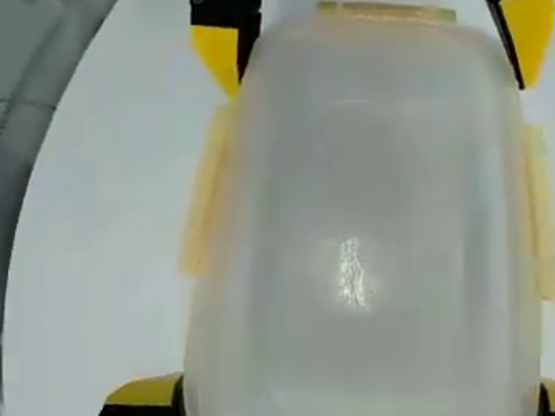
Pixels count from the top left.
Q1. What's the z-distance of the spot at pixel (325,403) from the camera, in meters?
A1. It's about 0.142 m away.

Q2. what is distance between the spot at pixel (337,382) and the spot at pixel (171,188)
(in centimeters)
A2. approx 14.2 cm

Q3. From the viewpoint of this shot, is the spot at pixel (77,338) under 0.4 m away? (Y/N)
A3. Y

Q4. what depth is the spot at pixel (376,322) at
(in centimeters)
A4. Its depth is about 15.4 cm.

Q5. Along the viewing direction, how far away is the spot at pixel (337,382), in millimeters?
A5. That's 146 mm.

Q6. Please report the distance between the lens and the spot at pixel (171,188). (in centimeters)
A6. About 20.7 cm from the camera.

